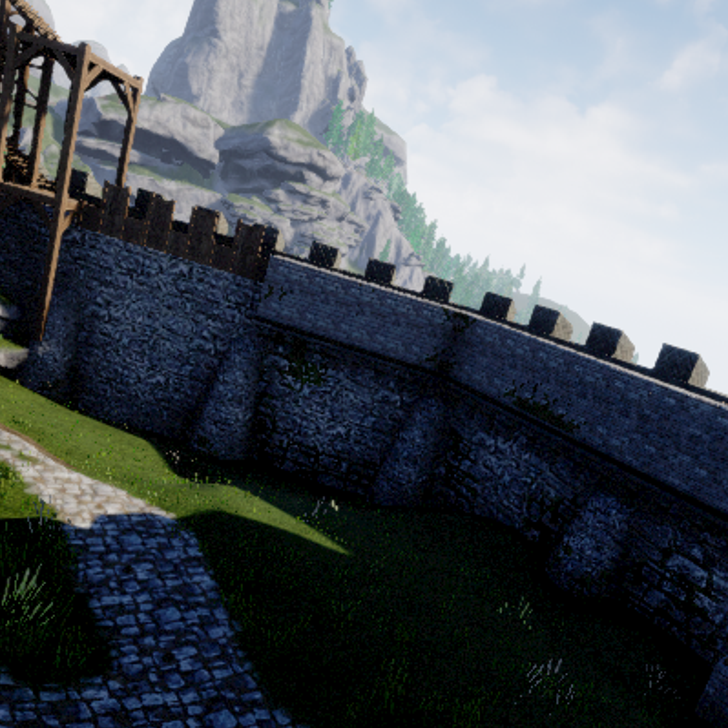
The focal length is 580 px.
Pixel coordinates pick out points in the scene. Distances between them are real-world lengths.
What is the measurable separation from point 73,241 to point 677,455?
24.8m

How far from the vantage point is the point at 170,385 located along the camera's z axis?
2620 cm

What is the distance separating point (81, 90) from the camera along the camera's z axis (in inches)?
932

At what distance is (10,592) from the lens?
1090cm

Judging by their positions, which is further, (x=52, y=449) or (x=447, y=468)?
(x=447, y=468)

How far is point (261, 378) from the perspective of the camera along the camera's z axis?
83.5 feet

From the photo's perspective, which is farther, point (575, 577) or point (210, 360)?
point (210, 360)

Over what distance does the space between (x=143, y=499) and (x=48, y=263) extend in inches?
549

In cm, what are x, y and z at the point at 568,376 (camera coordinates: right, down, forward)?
(676, 46, 1905)

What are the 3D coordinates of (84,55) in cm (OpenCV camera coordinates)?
(-1075, -1185, 2338)

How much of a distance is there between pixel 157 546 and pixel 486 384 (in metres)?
12.9

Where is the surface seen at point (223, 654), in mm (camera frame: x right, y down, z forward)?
(-2621, 5460, 10807)

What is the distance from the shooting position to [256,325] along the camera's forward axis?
81.2 feet

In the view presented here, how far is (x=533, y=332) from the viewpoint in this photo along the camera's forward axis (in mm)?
25113

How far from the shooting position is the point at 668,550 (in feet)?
53.8

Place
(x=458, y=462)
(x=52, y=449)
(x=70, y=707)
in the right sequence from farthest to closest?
(x=458, y=462) > (x=52, y=449) > (x=70, y=707)

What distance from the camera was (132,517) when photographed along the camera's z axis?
1460 cm

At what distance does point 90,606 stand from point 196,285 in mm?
16335

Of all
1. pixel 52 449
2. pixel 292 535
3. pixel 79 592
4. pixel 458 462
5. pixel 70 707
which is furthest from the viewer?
pixel 458 462

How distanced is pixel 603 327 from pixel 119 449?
63.3ft

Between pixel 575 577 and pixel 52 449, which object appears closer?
pixel 575 577

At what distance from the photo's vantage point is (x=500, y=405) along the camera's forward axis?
69.5 ft

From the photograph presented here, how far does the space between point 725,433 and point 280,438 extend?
55.8 ft
